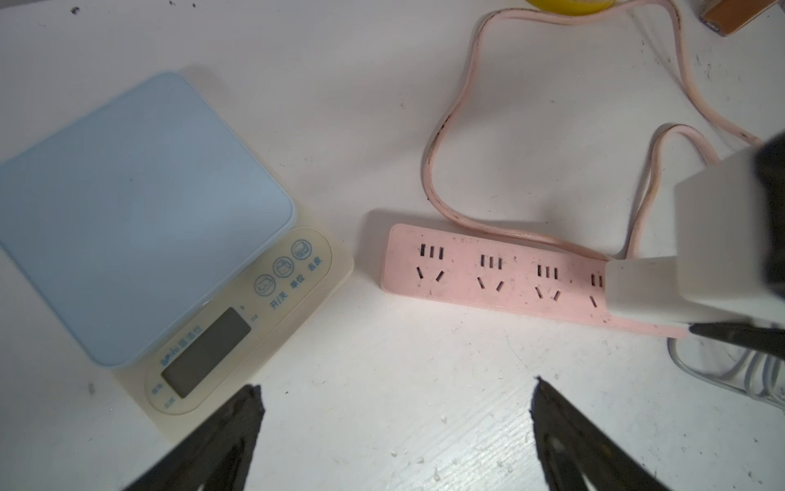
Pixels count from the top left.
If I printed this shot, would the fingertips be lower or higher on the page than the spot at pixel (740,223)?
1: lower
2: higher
1
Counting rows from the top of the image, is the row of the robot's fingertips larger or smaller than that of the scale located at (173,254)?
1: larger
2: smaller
1
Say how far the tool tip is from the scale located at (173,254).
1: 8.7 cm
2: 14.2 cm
2
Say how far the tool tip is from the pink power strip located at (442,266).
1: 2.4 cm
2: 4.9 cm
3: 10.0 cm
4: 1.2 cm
3
